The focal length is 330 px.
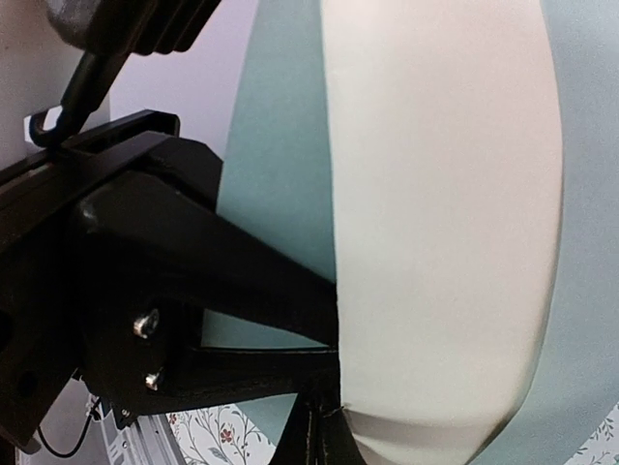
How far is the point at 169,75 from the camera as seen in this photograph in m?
0.52

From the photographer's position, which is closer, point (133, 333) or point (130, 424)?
point (133, 333)

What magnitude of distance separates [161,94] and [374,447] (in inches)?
24.09

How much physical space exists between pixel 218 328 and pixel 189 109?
22.93 inches

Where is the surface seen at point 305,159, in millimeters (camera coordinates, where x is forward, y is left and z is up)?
(56, 1, 12)

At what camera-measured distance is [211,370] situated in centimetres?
7.8

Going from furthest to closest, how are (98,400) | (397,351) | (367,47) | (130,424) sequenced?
(98,400)
(130,424)
(397,351)
(367,47)

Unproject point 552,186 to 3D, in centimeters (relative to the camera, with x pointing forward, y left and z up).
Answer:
(4.4, -4.0, 0.7)

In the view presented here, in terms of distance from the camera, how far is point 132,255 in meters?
0.05

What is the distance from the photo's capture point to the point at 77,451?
36.3 cm

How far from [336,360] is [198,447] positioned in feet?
1.05

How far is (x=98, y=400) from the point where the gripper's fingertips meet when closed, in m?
0.53

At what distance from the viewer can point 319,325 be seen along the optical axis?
0.07 m

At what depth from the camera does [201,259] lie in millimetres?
54

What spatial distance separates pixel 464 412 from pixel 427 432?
0.042 ft

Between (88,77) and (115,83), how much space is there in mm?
558

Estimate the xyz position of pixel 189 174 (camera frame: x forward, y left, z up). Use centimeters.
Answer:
(6.8, 2.7, 1.2)

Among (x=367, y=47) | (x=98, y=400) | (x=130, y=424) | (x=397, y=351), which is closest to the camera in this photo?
(x=367, y=47)

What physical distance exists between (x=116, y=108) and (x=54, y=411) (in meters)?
0.61

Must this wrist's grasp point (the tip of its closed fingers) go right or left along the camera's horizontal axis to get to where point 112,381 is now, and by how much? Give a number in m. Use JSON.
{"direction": "left", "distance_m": 0.049}

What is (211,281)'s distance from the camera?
5.5 cm

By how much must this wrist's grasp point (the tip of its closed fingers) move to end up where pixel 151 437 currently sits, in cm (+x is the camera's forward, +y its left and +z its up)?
(23.0, 20.1, -20.6)

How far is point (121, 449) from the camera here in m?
0.33

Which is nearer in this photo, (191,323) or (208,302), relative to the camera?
(208,302)

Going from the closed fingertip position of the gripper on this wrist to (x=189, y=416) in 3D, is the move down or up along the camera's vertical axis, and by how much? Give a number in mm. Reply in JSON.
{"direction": "down", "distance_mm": 162}

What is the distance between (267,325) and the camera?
0.06m
